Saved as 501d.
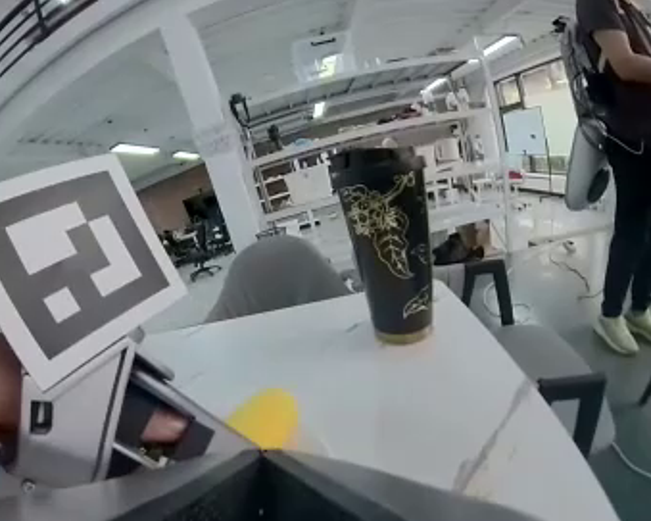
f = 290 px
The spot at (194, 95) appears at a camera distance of 73.0 inches.
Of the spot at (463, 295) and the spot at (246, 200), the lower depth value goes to the spot at (463, 295).
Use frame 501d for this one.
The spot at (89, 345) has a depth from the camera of 2.7 inches.
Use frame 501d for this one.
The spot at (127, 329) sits 3.1 inches from the camera.
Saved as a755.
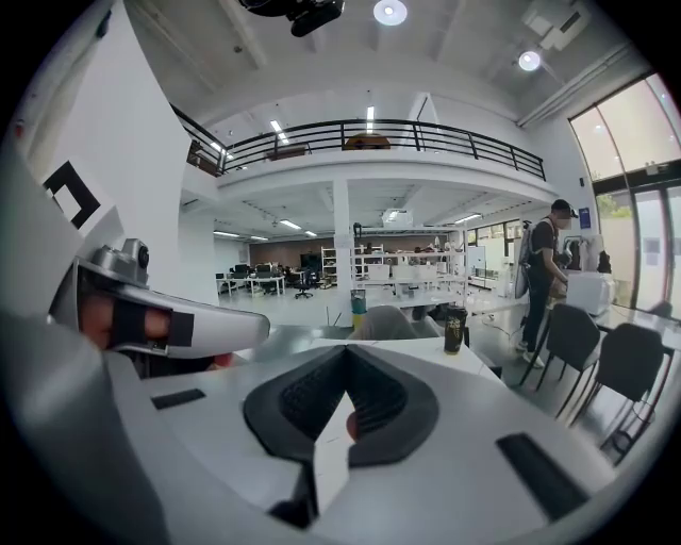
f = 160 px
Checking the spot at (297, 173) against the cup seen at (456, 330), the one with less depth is the cup seen at (456, 330).
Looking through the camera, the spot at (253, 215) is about 163.3 inches away.
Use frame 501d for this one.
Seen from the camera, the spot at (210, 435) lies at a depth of 4.1 inches.
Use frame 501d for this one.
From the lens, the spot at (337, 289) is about 27.7 inches away.
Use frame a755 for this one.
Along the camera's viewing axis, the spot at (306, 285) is 230.3 inches out.
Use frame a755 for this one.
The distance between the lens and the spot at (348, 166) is 89.7 inches.
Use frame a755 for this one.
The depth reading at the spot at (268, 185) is 95.5 inches.
